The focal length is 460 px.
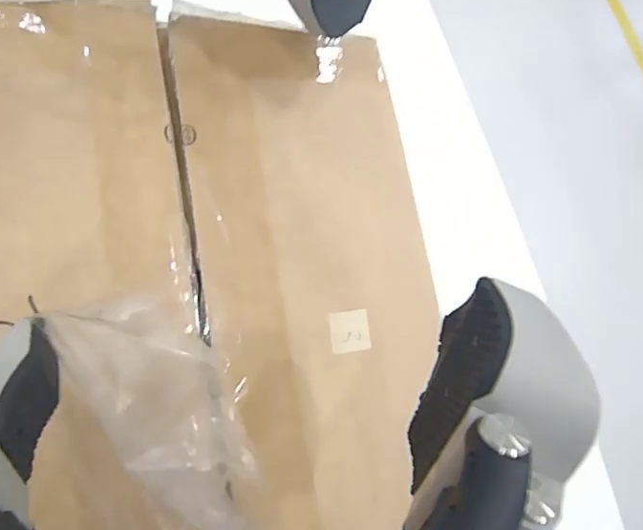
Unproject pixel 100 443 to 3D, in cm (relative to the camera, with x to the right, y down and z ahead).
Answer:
(-7.9, 6.4, 14.8)

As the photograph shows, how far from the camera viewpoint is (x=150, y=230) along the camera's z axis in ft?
0.588

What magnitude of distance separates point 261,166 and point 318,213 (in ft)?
0.111

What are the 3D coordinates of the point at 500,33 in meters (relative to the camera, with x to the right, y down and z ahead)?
(0.616, -0.807, 1.710)

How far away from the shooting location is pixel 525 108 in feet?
5.460

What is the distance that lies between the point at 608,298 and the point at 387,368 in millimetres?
1644

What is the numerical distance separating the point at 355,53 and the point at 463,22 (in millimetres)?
1625

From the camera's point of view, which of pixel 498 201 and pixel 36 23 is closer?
pixel 36 23

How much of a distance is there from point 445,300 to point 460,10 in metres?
1.550

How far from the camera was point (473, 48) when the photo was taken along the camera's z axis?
1628 mm

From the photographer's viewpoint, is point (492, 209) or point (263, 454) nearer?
point (263, 454)

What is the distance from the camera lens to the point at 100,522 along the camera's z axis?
143 millimetres

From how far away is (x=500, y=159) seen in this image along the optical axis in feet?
5.062

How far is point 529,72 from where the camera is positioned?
172.6 cm

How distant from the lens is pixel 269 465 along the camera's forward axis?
6.96 inches

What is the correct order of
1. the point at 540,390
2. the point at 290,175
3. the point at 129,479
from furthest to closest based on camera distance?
the point at 290,175 > the point at 129,479 > the point at 540,390

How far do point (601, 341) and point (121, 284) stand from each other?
5.469 ft

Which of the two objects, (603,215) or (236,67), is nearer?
(236,67)

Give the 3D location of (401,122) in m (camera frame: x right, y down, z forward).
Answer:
(0.075, -0.138, 0.469)

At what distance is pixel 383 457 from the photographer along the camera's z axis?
0.199 m

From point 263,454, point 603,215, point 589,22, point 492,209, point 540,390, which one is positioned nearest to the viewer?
point 540,390

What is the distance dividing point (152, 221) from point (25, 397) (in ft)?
0.342

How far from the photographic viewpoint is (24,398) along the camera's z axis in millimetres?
88
